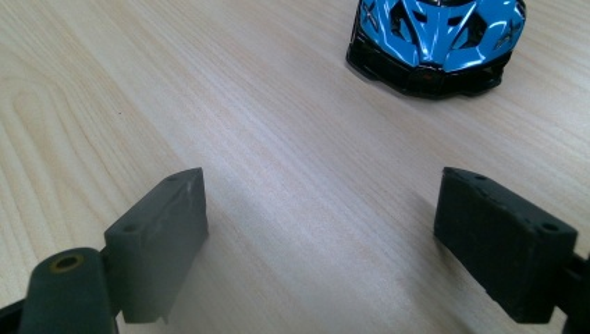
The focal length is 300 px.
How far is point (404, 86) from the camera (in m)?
0.127
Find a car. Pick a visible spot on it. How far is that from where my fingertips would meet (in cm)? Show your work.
Where the fingertips would meet: at (318, 184), depth: about 11.2 cm
Car: at (430, 46), depth: about 12.1 cm
Ahead = object depth - fingertip depth = 12.1 - 11.2 = 0.9 cm
Right of the fingertips: about 4.6 cm
Down from the fingertips: about -5.5 cm
Straight-line distance = sqrt(ahead^2 + right^2 + down^2) = sqrt(0.9^2 + 4.6^2 + (-5.5)^2) = 7.2 cm
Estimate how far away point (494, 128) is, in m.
0.123
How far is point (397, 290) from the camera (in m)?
0.093
